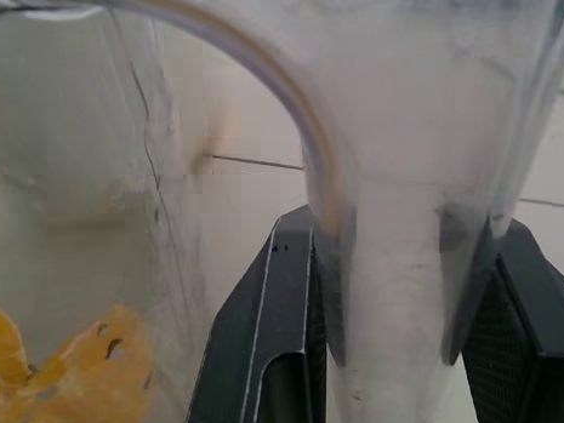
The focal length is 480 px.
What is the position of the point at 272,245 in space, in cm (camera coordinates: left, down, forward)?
(0.1, 0.5, 7.5)

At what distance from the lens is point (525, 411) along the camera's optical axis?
2.42 inches

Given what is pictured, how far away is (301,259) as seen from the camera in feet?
0.23

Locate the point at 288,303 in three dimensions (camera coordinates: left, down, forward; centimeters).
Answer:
(-0.1, 1.2, 6.6)

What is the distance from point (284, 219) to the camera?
80mm

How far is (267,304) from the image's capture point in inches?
2.60

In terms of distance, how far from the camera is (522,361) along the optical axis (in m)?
0.06

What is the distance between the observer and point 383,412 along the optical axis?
0.298ft

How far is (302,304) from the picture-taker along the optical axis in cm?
6.5

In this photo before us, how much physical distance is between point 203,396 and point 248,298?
0.01m

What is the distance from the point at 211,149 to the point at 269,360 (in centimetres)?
21.1

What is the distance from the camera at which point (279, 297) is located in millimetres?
67

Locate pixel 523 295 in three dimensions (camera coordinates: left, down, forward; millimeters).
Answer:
(-33, 11, 63)

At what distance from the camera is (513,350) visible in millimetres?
62
